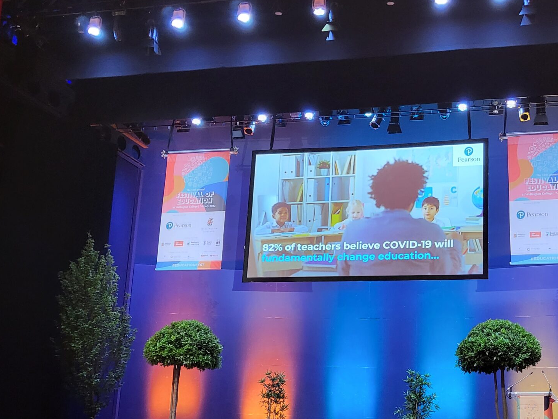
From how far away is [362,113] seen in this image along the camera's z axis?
1090 cm

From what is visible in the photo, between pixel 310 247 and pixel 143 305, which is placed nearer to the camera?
pixel 310 247

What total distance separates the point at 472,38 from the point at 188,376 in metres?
7.72

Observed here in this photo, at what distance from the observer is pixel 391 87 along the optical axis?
33.3ft

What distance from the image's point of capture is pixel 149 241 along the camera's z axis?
1362cm

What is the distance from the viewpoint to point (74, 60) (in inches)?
464

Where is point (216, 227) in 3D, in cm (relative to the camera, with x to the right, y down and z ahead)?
(-110, 34, 1250)

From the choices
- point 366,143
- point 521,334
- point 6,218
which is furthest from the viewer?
point 366,143

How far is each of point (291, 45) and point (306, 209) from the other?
8.79 feet

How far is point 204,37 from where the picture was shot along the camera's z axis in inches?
431

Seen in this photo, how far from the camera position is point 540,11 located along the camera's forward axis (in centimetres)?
934

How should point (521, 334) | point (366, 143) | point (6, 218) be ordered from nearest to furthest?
point (521, 334), point (6, 218), point (366, 143)

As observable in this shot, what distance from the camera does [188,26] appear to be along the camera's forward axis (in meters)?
11.0

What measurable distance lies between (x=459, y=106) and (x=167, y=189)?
5.47 m

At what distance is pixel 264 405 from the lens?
1200 cm

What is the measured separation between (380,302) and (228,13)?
17.8 ft

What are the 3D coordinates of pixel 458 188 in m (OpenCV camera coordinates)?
(2.86, -0.34, 10.66)

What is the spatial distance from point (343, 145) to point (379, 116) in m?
1.26

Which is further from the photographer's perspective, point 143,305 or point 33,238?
point 143,305

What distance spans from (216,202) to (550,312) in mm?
6187

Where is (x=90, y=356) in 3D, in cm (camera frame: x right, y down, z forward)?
(-285, 225, 1063)

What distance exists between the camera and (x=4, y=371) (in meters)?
10.3
